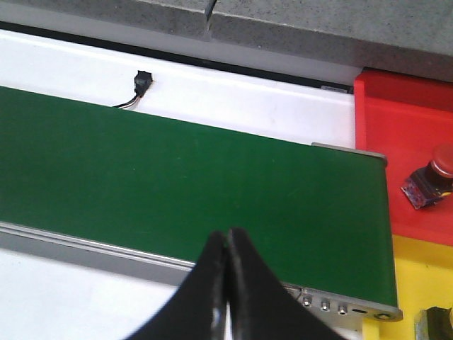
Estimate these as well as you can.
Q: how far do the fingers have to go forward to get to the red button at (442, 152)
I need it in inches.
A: About 9.6 in.
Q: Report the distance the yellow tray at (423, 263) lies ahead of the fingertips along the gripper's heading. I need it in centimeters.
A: About 20.9 cm.
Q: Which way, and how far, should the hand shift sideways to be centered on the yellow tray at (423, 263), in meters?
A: Right: 0.202 m.
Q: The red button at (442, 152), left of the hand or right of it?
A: Right.
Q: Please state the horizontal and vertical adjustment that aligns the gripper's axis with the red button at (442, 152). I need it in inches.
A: Right: 8.6 in, down: 1.8 in.
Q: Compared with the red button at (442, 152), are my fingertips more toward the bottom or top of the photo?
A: Bottom.
